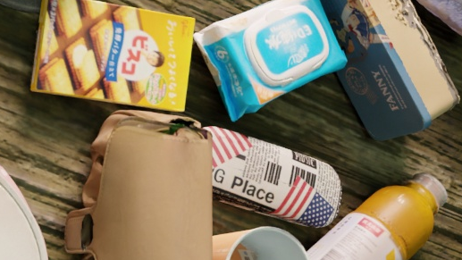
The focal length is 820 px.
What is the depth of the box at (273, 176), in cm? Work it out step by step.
Endpoints: (212, 161), (340, 202)
Real size ~ 12.5 cm
Size in pixels = sqrt((340 - 212)**2 + (202 - 161)**2) = 134 px
Distance from the camera = focal length * real size / size in pixels = 820 * 12.5 / 134 = 76.5 cm
